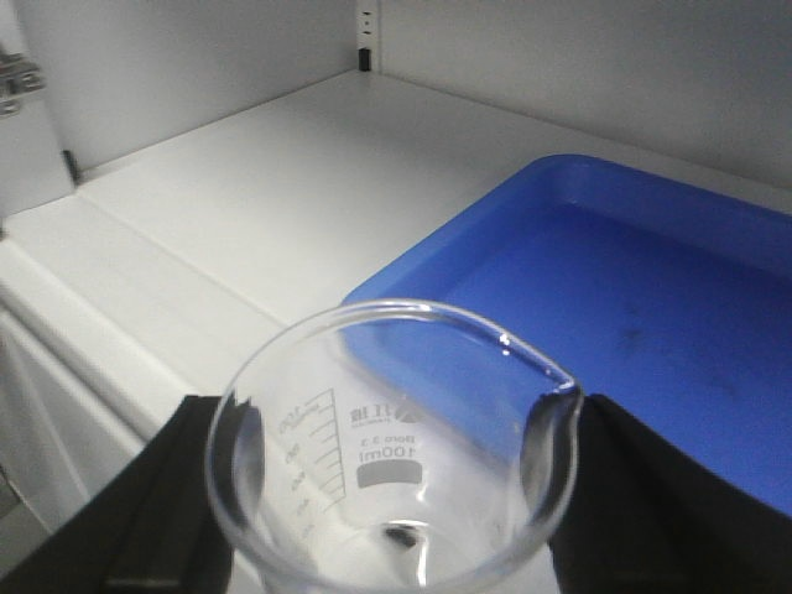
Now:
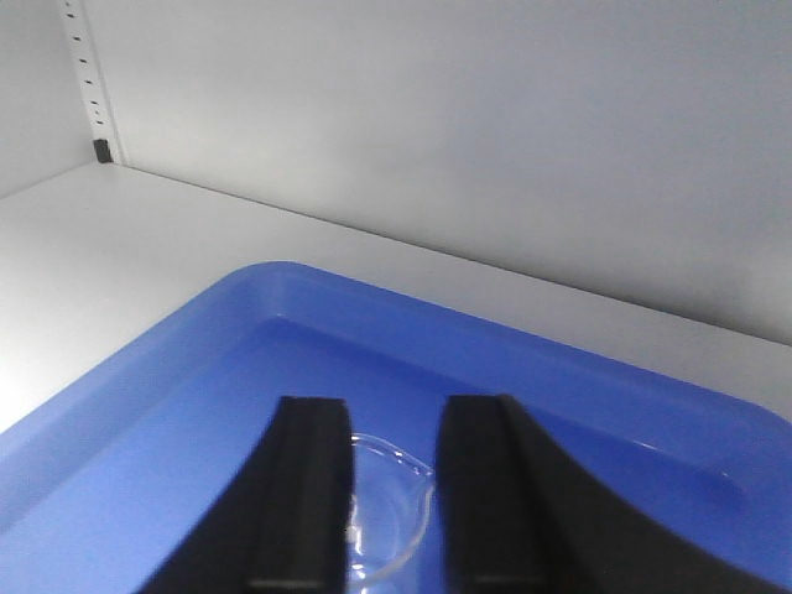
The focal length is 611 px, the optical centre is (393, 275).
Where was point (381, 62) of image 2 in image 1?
out of view
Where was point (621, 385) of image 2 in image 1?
out of view
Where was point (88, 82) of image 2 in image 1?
out of view
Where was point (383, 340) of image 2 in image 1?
[669, 231]
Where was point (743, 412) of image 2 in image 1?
out of view
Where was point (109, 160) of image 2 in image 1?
[368, 68]
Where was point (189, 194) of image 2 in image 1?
[446, 102]
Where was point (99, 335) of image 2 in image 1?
[413, 205]
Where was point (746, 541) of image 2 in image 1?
out of view
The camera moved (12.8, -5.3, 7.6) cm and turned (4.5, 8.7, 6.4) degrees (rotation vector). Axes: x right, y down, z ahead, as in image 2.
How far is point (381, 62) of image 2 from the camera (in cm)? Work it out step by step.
Match in image 1: out of view, so can't triangulate
Depth ≈ 43.4 cm
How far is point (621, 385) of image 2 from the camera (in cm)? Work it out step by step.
Match in image 1: out of view, so can't triangulate
Depth ≈ 31.6 cm
